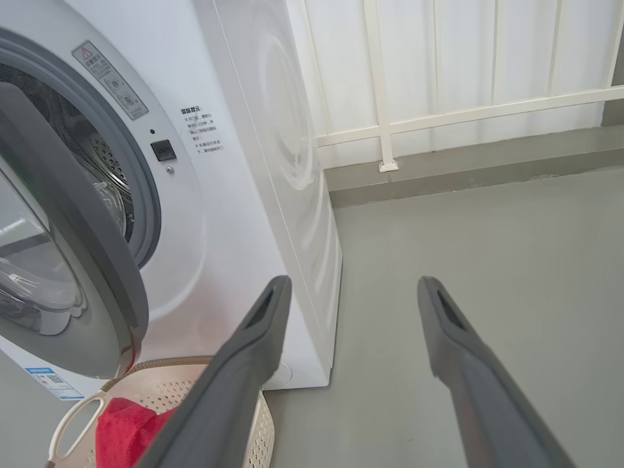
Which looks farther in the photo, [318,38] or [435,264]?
[318,38]

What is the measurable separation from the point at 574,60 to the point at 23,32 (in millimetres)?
1524

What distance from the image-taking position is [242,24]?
409mm

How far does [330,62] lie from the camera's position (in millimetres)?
1247

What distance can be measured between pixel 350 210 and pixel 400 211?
20.3 cm

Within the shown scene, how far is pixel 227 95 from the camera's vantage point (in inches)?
13.69

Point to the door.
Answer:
(91,260)

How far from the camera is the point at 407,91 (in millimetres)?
1252

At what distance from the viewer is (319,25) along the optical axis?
1.20 meters

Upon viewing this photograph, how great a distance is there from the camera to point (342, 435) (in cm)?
51.0

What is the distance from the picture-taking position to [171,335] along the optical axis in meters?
0.53

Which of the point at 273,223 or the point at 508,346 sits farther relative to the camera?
the point at 508,346

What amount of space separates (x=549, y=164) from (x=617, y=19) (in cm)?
54.3

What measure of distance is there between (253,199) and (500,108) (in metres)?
1.20

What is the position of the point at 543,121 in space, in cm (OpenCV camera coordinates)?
(96.7, -47.3, 128.0)

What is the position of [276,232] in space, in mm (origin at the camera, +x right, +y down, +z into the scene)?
(-46, -2, 427)

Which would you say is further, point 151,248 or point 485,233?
point 485,233

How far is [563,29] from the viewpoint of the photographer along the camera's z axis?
3.531 ft
